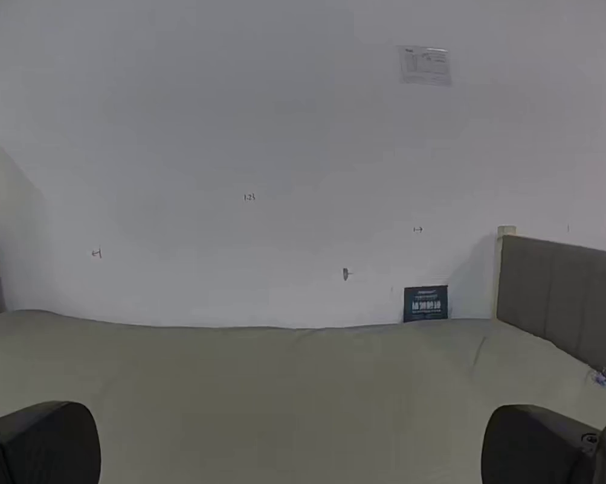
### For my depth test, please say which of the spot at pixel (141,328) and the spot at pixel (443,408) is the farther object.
The spot at pixel (141,328)

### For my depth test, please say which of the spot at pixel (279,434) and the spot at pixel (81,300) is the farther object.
The spot at pixel (81,300)

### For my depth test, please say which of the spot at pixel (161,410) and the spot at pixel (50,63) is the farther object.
The spot at pixel (50,63)

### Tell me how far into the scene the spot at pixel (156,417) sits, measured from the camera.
59.0 cm

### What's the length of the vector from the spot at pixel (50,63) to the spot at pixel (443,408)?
189.4 cm

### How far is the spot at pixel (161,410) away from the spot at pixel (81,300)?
87.8 cm

